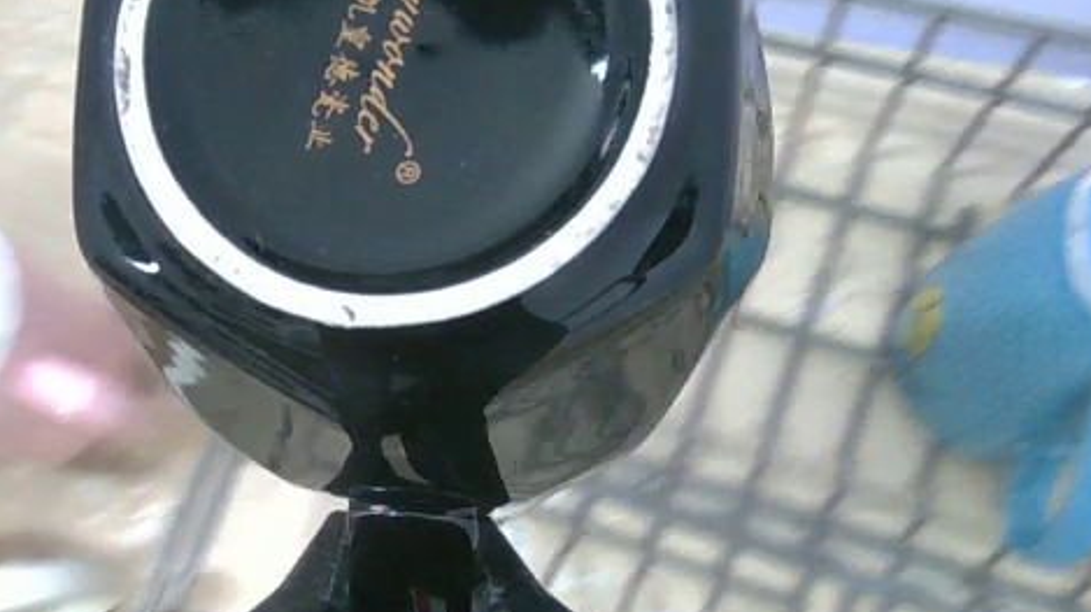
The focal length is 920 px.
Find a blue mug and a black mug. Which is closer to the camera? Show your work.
Blue mug: pixel (1031, 366), depth ≈ 26.5 cm
Black mug: pixel (410, 98), depth ≈ 7.1 cm
Comparison: 7.1 < 26.5
Closer to the camera: black mug
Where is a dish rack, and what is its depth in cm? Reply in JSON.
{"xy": [803, 494], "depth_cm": 34.6}
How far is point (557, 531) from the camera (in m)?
0.36
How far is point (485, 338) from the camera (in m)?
0.07
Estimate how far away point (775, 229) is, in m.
0.37
